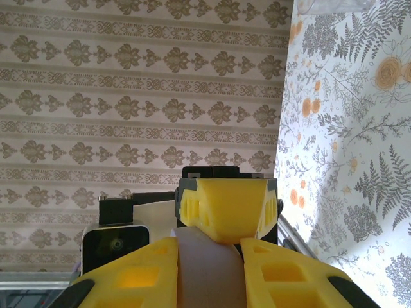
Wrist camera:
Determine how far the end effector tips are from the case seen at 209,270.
About 0.014 meters
